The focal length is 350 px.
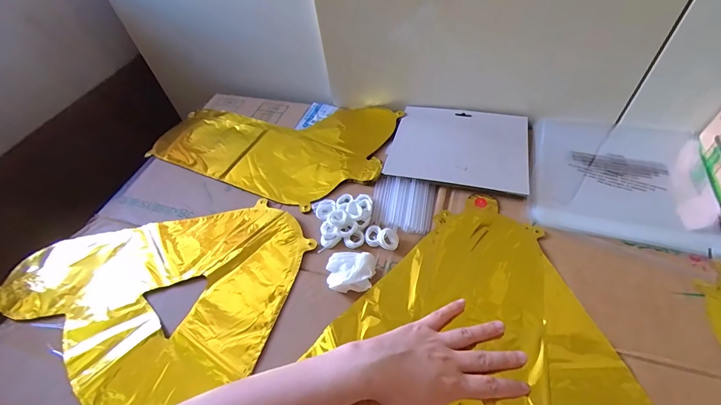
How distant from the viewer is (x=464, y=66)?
0.62 m

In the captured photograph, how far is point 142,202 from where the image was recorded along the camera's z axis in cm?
51.9

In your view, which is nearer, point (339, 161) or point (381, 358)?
point (381, 358)

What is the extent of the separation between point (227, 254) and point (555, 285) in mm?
390

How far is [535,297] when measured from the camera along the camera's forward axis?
0.38m

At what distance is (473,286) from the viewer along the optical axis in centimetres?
39.3

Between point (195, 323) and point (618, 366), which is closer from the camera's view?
point (618, 366)

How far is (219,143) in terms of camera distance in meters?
0.59

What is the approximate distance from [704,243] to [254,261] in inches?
20.74

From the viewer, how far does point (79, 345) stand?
1.277 ft

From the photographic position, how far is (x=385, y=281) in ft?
1.32

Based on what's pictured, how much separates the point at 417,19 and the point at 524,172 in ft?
1.03

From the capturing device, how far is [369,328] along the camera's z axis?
14.65 inches

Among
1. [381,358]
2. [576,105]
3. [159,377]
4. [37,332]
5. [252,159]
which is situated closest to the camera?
[381,358]

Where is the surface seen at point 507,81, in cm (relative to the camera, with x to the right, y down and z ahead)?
(26.4, -21.9, 62.6)

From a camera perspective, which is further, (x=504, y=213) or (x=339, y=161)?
(x=339, y=161)

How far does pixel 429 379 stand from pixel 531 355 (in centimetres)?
11.1

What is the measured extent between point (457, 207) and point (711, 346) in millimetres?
276

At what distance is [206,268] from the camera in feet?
1.42

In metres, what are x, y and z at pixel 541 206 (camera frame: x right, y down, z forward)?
(0.233, 0.005, 0.446)

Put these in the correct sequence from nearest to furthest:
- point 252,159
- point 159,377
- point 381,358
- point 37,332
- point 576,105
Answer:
point 381,358
point 159,377
point 37,332
point 252,159
point 576,105

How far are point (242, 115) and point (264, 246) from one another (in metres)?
0.31

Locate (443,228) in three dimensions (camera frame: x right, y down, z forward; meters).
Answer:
(0.105, 0.032, 0.439)
